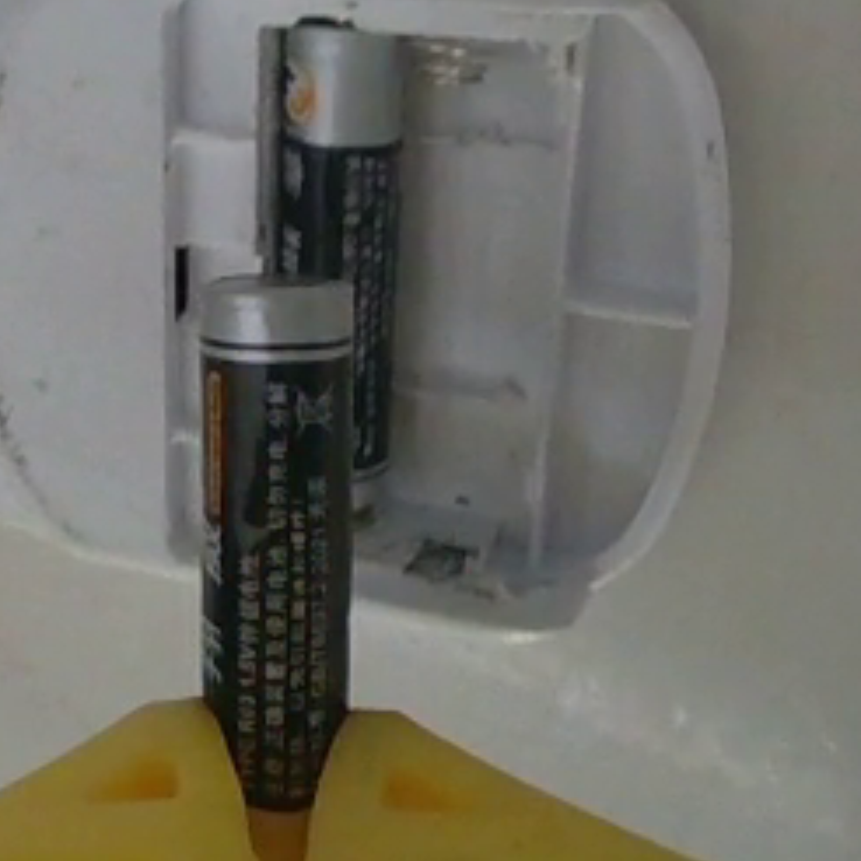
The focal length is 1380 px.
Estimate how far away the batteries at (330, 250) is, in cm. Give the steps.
Physical size ~ 1.0 cm
Endpoints: (271, 249), (397, 253)
Apparent size = sqrt((397 - 271)**2 + (253 - 249)**2) = 126 px
Distance = focal length * physical size / apparent size = 1380 * 1.0 / 126 = 11.0 cm
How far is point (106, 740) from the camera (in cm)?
8.4
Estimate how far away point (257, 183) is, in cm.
11.0
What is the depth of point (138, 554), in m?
0.122
